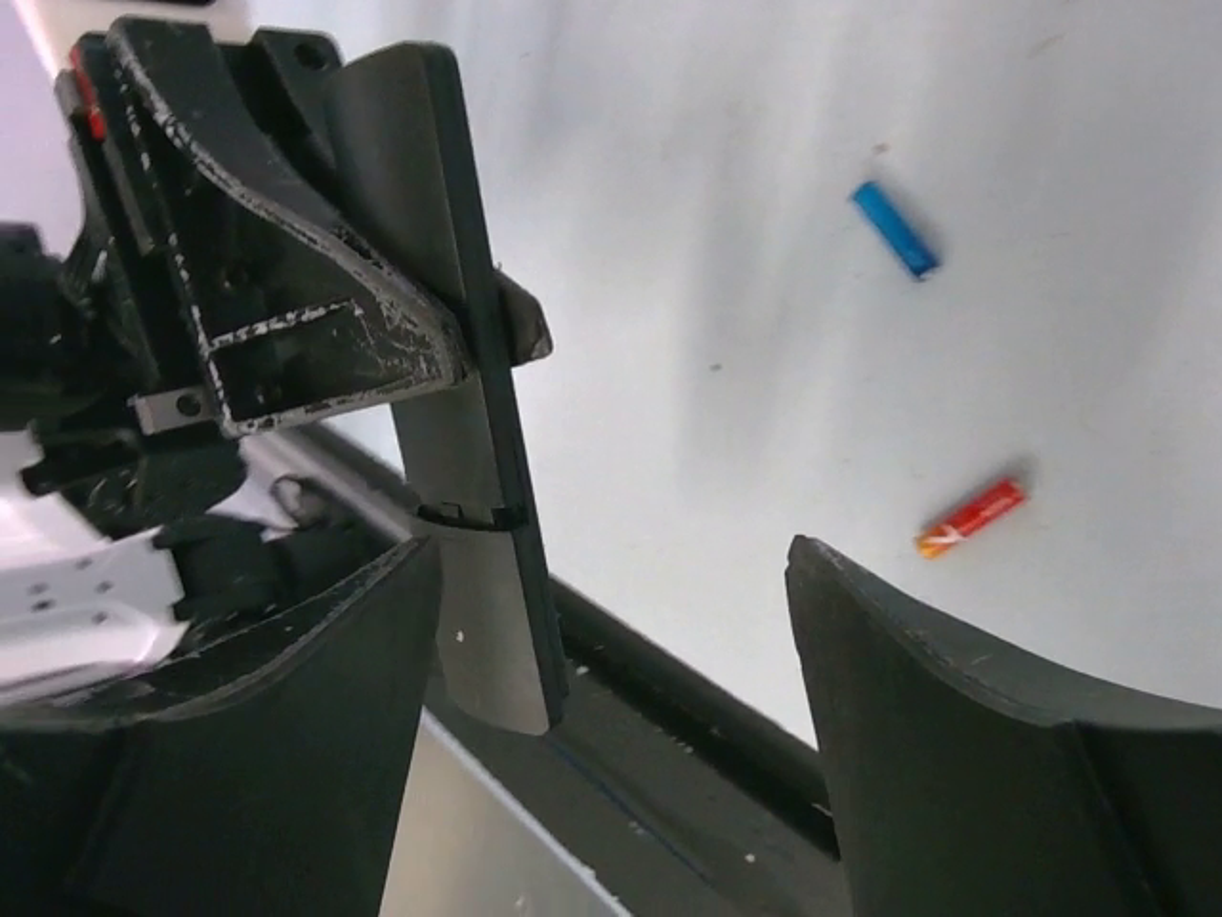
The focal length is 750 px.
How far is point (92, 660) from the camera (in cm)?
40.3
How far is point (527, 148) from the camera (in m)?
0.408
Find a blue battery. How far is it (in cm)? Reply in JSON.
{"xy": [871, 199], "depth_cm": 27.5}
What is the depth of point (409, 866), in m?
0.592
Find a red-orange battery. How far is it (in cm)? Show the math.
Location: (986, 507)
Edges: (921, 551), (1018, 486)
Size in the image = √((1018 - 921)² + (551 - 486)²) = 117 px
Actual size ≈ 4.2 cm
Depth = focal length × actual size / size in the image = 750 × 4.2 / 117 = 26.9 cm
